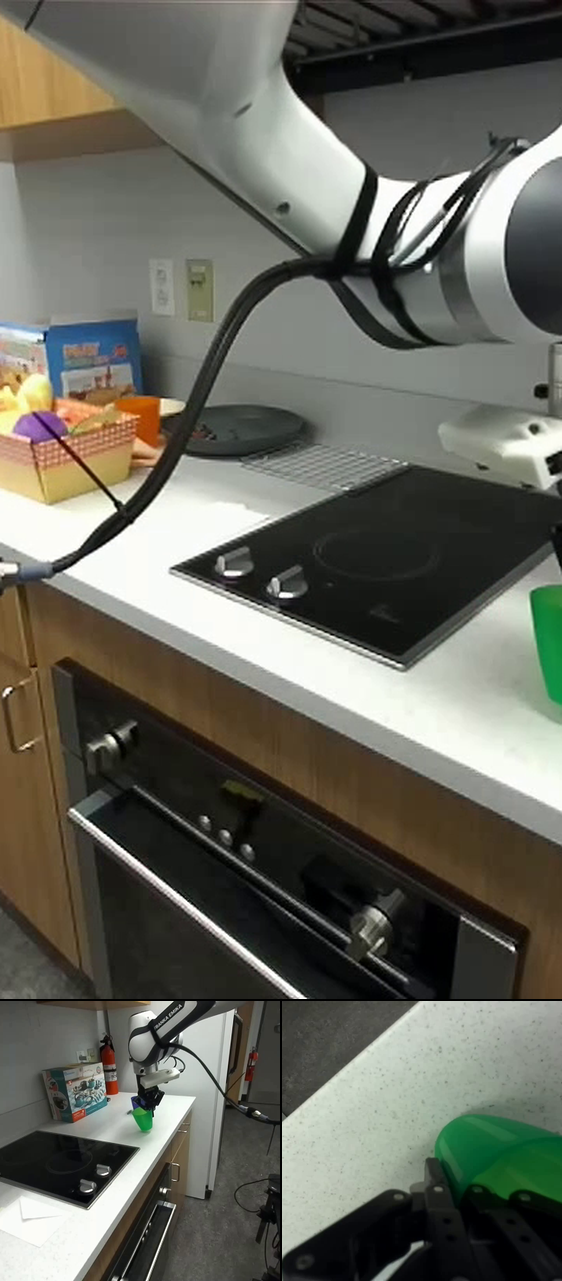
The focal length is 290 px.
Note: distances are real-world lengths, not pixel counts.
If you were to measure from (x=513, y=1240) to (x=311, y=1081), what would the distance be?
1.153 m

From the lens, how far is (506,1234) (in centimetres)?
9.5

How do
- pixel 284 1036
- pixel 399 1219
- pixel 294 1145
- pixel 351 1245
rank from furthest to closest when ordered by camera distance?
pixel 284 1036
pixel 294 1145
pixel 399 1219
pixel 351 1245

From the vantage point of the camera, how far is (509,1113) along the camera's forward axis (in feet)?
0.724

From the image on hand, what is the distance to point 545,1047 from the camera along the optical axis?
20.2 cm

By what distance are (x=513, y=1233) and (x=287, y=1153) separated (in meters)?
0.198

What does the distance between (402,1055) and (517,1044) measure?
7.8 cm

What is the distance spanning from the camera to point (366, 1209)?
111mm

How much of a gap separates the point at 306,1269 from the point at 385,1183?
163 millimetres

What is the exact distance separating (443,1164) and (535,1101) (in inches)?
3.78

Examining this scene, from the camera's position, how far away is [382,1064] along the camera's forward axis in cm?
20.6

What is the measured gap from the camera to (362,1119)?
0.221 metres

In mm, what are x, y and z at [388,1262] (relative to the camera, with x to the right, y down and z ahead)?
(-14, 49, 115)

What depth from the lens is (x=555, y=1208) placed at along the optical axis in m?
0.119

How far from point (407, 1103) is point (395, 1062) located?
32 mm

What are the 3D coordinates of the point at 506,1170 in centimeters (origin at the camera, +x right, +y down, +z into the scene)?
(5.6, 2.0, 19.9)

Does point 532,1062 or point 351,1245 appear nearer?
point 351,1245

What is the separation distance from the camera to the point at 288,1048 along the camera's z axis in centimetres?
105.4

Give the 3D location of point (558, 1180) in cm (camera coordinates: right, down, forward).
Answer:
(8.1, 2.4, 18.3)

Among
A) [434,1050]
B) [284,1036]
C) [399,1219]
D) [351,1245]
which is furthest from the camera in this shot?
[284,1036]

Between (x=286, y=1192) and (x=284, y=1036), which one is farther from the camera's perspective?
(x=284, y=1036)

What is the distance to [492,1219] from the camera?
10.3 centimetres
